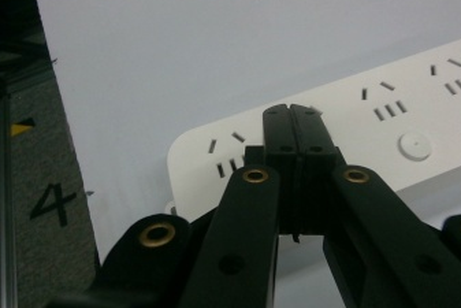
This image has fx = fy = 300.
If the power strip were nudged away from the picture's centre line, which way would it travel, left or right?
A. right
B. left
A
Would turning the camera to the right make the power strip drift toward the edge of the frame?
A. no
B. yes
A
